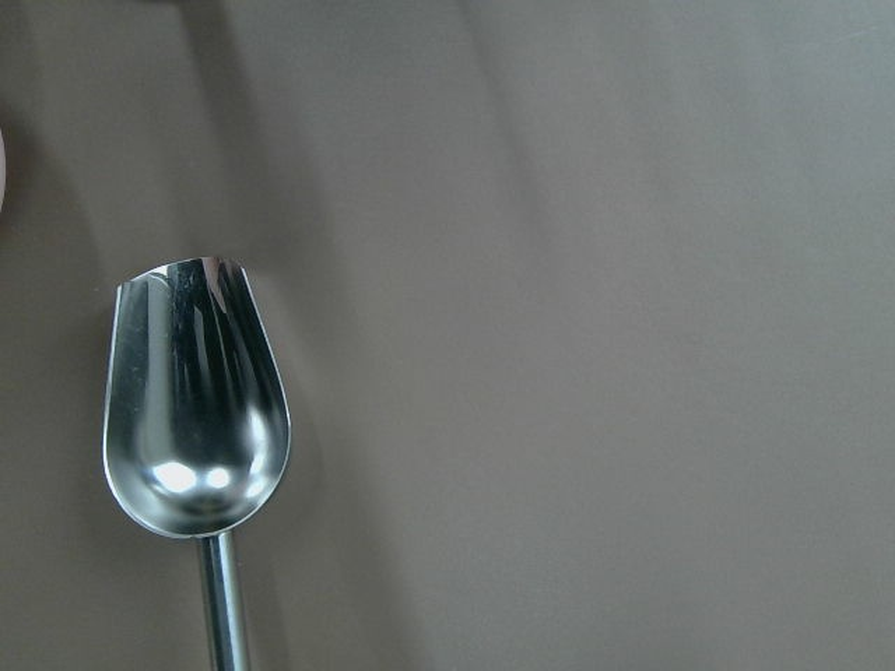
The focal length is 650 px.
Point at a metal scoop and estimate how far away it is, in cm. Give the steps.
Location: (197, 415)
Edges: (105, 464), (285, 464)
Size in the image = 285 − 105 = 180 px
True size ≈ 9.4 cm
Distance = focal length × true size / size in the image = 650 × 9.4 / 180 = 33.9 cm
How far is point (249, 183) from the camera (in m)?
0.365
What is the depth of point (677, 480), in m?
0.368
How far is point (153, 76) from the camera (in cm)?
36.4
